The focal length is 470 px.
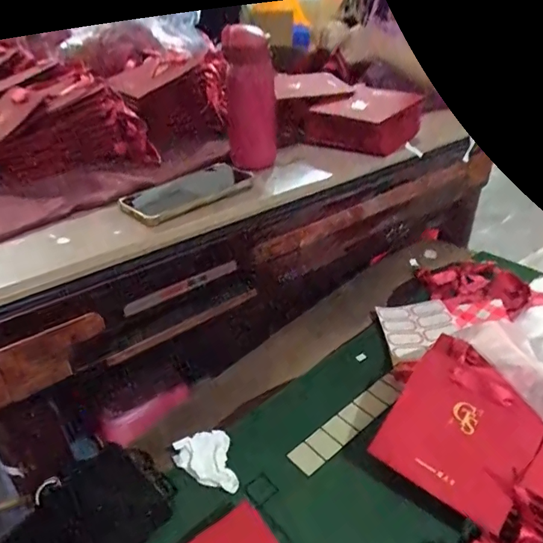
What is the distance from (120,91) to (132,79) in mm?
43

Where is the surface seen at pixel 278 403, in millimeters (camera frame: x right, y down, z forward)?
(9, 174, 611)

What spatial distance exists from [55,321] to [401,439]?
37.5 cm

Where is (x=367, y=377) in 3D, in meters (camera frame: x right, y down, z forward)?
(0.135, 0.149, 0.654)

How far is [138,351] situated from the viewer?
1.722ft

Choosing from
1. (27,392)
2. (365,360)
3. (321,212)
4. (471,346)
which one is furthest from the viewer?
(365,360)

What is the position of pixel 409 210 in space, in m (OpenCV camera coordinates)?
(0.222, -0.099, 0.751)

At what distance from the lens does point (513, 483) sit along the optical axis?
0.450 meters

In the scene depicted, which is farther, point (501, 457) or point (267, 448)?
point (267, 448)

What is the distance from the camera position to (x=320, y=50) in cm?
101.3

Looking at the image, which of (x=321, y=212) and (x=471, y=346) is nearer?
(x=471, y=346)

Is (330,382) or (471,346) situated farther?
(330,382)

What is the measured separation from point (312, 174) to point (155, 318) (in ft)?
0.957

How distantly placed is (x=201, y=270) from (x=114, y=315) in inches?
4.24

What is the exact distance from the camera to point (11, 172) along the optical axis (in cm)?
56.0

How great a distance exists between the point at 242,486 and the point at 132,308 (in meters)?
0.235

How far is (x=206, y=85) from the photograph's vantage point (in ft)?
2.490

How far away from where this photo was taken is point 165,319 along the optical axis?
1.739ft

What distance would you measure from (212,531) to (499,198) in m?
1.967

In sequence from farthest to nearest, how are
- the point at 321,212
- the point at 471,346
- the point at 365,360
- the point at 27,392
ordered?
the point at 365,360
the point at 321,212
the point at 471,346
the point at 27,392

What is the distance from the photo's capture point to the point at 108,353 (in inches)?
19.67

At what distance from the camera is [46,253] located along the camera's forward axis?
1.802 feet

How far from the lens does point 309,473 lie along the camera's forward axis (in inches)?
21.56
